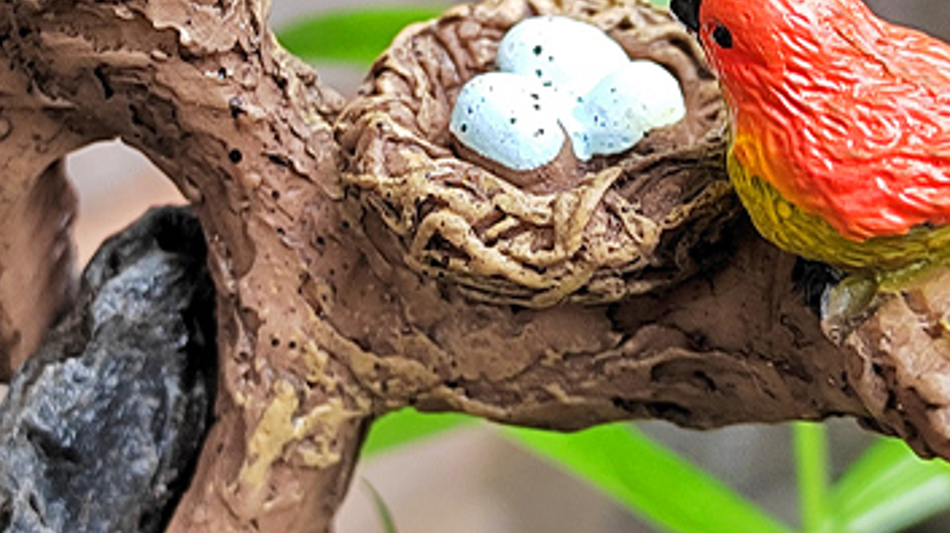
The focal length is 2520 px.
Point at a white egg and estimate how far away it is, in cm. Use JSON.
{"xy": [558, 52], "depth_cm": 20.4}
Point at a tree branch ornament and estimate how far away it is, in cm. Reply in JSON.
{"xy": [555, 243], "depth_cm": 19.5}
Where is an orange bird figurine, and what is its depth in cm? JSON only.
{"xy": [897, 125], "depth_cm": 18.1}
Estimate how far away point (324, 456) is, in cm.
21.3
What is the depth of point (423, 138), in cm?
20.0
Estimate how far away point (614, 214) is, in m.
0.197
